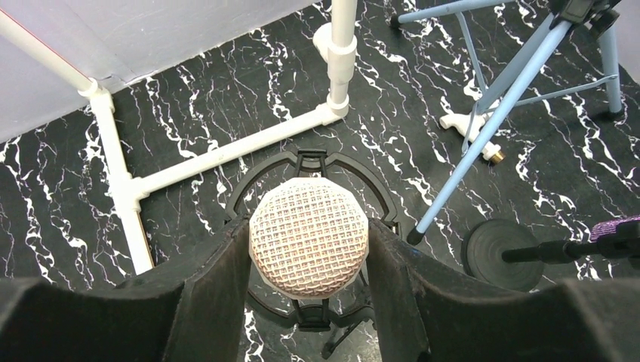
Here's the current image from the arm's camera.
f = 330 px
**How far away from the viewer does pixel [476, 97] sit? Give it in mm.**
About 535 mm from the camera.

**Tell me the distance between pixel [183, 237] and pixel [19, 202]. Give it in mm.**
The distance is about 297 mm.

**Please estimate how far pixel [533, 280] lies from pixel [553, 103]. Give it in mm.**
roughly 288 mm

